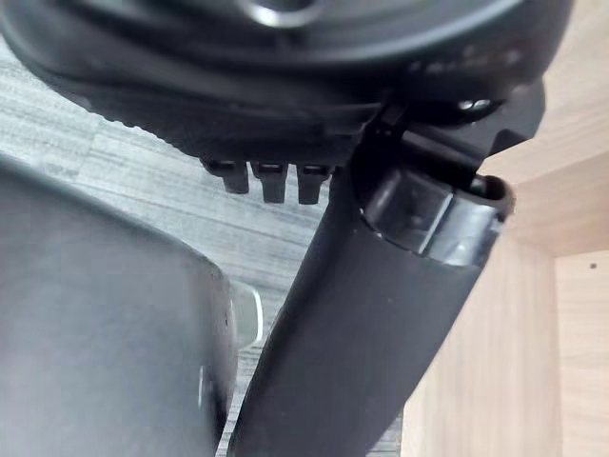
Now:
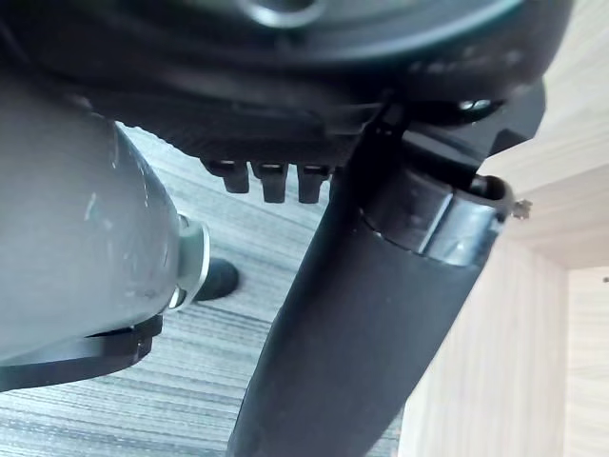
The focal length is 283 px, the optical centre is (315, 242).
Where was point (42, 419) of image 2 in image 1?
out of view
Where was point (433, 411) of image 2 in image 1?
[432, 419]
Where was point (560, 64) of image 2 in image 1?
hidden
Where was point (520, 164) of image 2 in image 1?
[503, 160]
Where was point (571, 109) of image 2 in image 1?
[555, 102]
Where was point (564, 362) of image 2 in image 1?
[557, 351]
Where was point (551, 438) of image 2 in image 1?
[549, 429]
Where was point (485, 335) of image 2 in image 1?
[478, 334]
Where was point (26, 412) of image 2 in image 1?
out of view
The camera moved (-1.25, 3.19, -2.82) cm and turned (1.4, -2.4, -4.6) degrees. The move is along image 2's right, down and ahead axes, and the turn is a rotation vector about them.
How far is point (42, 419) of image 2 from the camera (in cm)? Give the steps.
Same point in image 1: out of view, so can't triangulate
Depth by eye ≈ 35.4 cm
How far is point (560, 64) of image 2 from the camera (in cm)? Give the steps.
Same point in image 1: hidden, so can't triangulate
Depth by eye ≈ 29.4 cm
